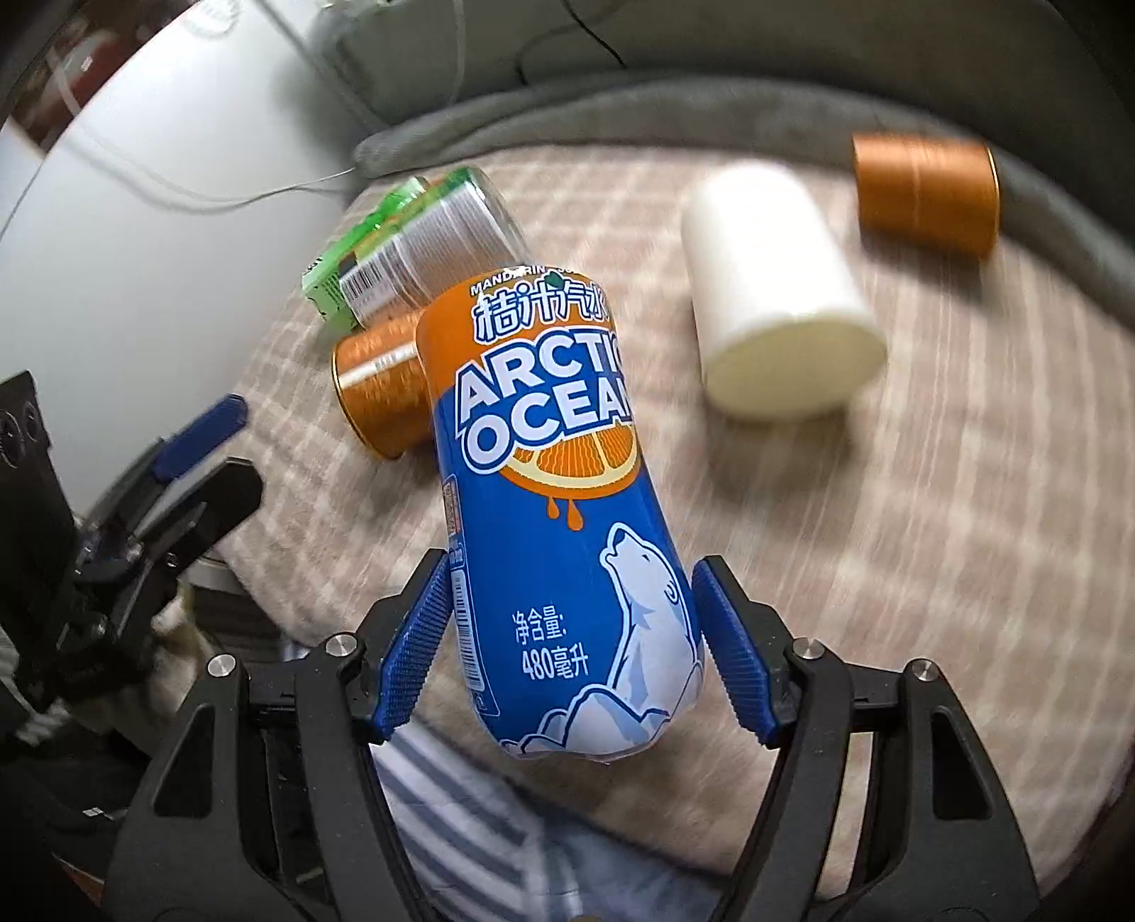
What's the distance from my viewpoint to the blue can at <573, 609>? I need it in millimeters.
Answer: 85 mm.
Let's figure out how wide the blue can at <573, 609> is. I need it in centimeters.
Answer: Probably around 5.1 cm.
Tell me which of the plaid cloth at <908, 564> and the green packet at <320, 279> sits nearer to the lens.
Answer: Going with the plaid cloth.
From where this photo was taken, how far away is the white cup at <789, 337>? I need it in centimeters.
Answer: I'd say 12.4 cm.
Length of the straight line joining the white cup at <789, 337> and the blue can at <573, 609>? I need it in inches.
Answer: Somewhere around 4.1 in.
